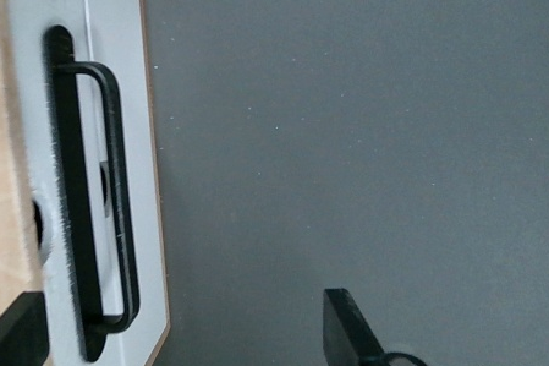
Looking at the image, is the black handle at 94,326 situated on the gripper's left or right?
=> left
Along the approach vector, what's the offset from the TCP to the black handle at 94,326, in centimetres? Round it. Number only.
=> 12
